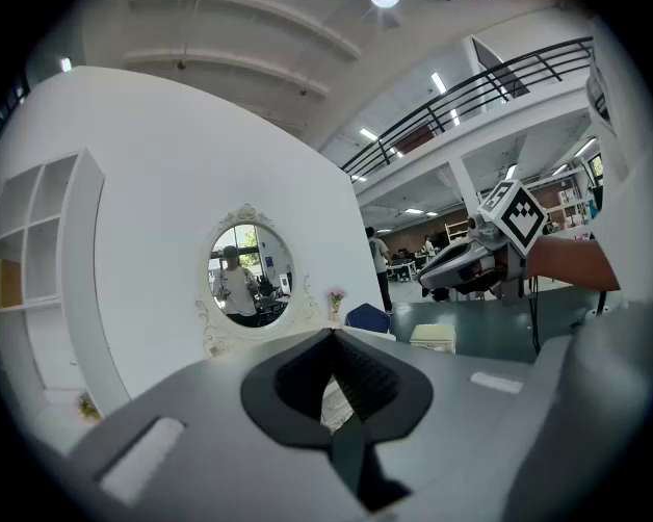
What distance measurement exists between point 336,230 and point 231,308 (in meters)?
0.886

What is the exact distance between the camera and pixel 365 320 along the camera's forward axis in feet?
3.862

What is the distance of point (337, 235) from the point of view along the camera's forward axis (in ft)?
3.954

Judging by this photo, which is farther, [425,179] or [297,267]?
[425,179]

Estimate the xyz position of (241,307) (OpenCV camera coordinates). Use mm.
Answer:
(-435, 240, 739)

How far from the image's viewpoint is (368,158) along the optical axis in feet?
10.594

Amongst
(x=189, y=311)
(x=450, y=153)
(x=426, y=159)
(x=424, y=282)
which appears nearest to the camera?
(x=424, y=282)

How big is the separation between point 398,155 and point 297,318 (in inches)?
143.51

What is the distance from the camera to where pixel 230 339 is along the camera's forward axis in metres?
0.650

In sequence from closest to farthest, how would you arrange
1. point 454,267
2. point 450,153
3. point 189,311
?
1. point 454,267
2. point 189,311
3. point 450,153

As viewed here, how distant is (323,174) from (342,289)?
96.9cm

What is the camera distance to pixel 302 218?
1.016 meters

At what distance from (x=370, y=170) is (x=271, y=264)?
3335 millimetres

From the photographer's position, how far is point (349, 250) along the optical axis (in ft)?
4.174

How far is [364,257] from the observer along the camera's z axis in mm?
1382

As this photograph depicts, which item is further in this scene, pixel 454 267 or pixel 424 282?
pixel 424 282

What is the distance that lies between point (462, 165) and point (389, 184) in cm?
149.7

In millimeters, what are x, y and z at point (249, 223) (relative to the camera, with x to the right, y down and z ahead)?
(-423, -205, 793)

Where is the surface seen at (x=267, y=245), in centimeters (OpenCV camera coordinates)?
(-33.7, -8.5, 86.7)

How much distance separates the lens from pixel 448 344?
0.979 meters

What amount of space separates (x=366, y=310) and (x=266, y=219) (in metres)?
1.013

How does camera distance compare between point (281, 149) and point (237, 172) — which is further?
point (281, 149)

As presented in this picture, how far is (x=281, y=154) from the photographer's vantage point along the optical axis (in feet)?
3.245
